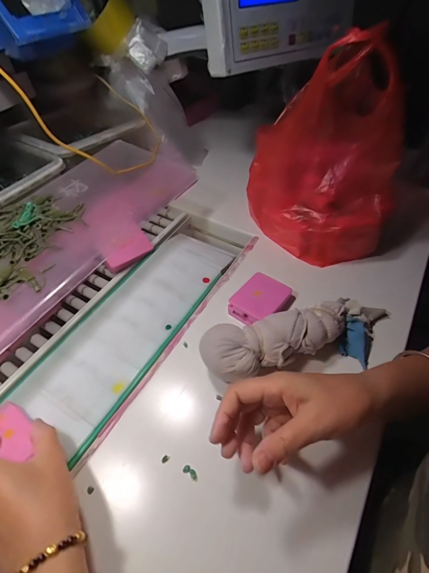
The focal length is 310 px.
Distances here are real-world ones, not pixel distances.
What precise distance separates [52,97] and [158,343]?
521mm

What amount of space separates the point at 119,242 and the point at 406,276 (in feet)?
1.55

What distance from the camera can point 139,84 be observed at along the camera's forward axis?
0.57 m

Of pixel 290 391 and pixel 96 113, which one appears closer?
pixel 290 391

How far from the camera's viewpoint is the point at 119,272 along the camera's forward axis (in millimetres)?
488

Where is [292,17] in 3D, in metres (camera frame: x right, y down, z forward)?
(0.113, -0.388, 0.447)

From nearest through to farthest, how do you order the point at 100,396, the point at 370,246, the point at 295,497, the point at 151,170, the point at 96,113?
the point at 295,497 < the point at 100,396 < the point at 370,246 < the point at 151,170 < the point at 96,113

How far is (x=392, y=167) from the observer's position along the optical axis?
399 millimetres

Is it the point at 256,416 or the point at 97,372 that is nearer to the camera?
the point at 256,416

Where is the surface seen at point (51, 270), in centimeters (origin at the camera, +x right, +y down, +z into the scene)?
(-18.7, -1.9, 35.4)

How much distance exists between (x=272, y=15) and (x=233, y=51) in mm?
82

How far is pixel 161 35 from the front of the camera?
54.1 centimetres

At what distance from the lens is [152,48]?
0.54 meters

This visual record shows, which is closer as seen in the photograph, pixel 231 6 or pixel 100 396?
pixel 100 396

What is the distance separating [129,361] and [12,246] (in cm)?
19.3

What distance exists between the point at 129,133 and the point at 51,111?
0.19m

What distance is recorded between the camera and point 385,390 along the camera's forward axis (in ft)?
0.86

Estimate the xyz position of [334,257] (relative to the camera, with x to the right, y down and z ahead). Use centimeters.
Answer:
(18.7, -4.5, 48.4)

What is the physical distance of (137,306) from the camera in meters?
0.44

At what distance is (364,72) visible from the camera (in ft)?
1.35

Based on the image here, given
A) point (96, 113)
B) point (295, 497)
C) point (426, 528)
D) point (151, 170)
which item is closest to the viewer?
point (426, 528)

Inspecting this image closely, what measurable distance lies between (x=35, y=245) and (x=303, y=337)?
0.33 metres

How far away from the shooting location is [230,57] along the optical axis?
450mm
